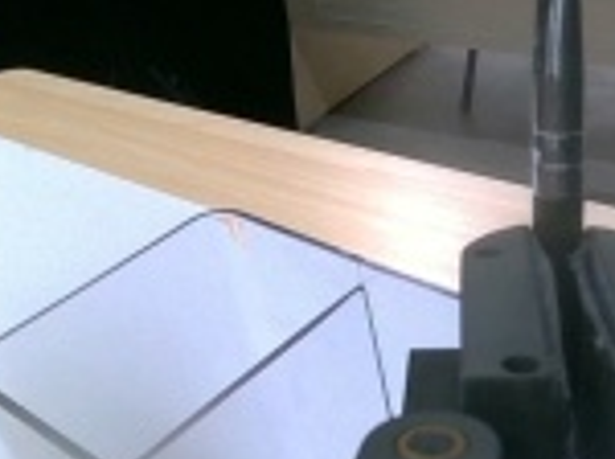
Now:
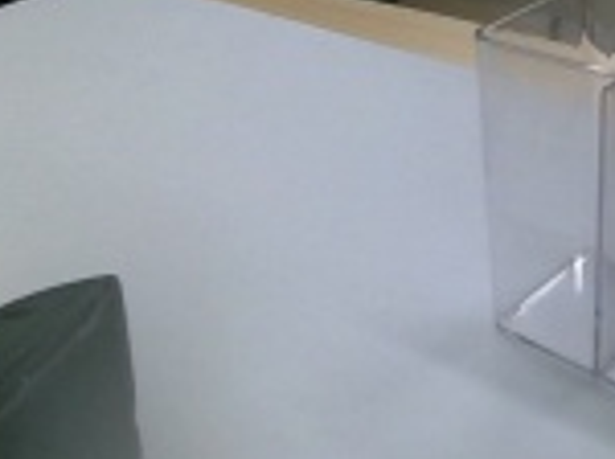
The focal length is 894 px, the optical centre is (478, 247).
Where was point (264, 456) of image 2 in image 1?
out of view
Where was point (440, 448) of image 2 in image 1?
out of view
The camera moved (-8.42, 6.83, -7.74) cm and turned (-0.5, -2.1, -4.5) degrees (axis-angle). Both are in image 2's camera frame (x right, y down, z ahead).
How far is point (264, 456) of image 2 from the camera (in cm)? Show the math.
Match in image 1: out of view, so can't triangulate
Depth ≈ 25.2 cm
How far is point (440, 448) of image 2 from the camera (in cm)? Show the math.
Match in image 1: out of view, so can't triangulate
Depth ≈ 25.1 cm
